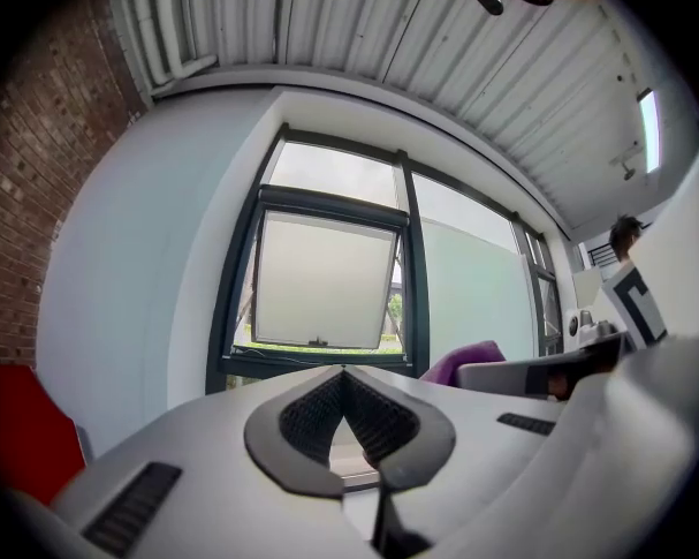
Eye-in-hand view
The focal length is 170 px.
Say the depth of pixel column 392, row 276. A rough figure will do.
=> 105 cm
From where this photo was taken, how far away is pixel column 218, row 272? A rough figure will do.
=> 57 cm
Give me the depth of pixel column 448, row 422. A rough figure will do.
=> 5 cm
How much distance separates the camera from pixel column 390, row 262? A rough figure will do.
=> 104 cm
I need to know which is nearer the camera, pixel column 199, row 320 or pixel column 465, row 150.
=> pixel column 199, row 320
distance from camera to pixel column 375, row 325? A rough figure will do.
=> 105 cm
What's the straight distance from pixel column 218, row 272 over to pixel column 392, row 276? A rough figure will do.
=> 90 cm
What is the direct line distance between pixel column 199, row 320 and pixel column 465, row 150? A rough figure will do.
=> 193 cm
